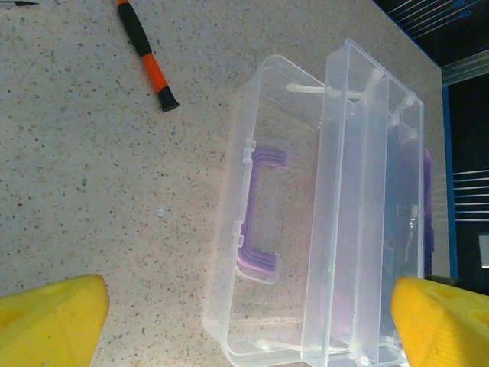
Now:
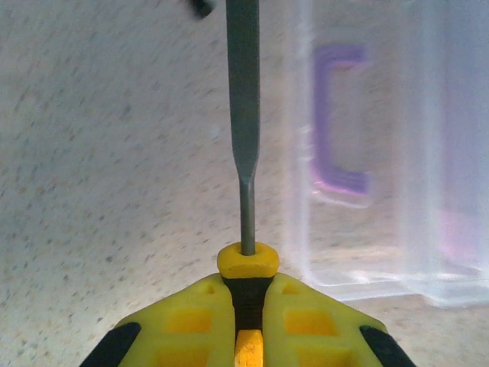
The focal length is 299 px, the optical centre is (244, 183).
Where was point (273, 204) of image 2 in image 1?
[201, 280]
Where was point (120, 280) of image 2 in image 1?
hidden
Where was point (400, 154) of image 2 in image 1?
[302, 241]
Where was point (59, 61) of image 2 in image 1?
[23, 127]
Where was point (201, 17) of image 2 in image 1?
[164, 110]
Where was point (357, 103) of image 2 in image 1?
[276, 198]
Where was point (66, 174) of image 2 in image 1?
[5, 242]
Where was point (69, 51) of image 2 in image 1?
[35, 119]
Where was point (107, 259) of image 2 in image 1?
hidden
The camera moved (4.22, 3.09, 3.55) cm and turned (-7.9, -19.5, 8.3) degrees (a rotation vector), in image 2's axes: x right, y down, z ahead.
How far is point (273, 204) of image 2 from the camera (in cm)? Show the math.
Same point in image 1: (201, 280)
Lens distortion: small
Corrected for the turn = (201, 280) rotated by (7.9, 19.5, -8.3) degrees = (315, 235)
Disparity in x = 315 - 273 = 42 px
Pixels from centre = 315 - 244 = 71 px
Depth = (focal length × move right - pixels from centre × move ahead) / disparity = (299 × 4.22 - 71 × 3.55) / 42 = (1261.78 - 252.05) / 42 = 1009.73 / 42 = 24.0 cm
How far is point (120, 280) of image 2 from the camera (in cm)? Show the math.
Same point in image 1: hidden, so can't triangulate
Depth ≈ 20.3 cm
